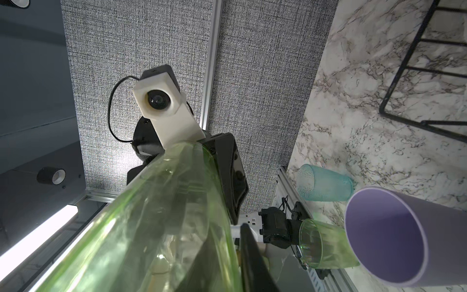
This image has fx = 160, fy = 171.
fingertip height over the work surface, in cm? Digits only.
29.8
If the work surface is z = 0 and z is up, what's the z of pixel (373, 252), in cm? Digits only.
10.7
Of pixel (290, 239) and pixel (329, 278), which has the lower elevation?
pixel (329, 278)
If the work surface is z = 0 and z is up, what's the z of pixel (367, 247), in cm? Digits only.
10.9
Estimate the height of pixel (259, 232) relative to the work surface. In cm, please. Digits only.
15.4
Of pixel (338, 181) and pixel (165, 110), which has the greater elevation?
pixel (165, 110)
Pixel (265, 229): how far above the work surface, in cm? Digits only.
14.3
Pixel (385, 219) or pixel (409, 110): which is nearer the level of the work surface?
pixel (409, 110)
